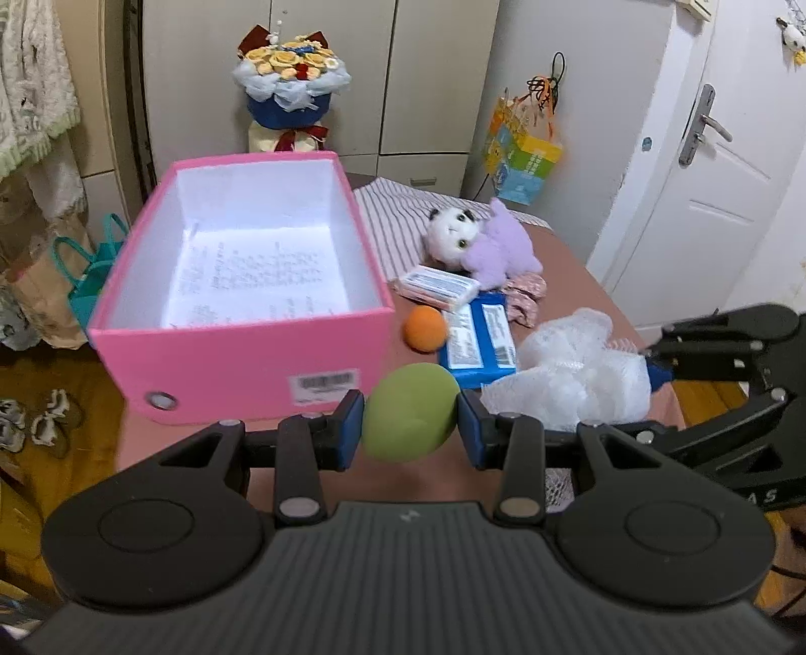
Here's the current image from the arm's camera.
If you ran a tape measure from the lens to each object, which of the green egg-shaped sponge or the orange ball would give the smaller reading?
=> The green egg-shaped sponge.
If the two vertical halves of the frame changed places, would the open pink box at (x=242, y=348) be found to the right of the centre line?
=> Yes.
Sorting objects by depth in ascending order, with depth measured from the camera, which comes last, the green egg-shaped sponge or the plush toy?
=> The plush toy.
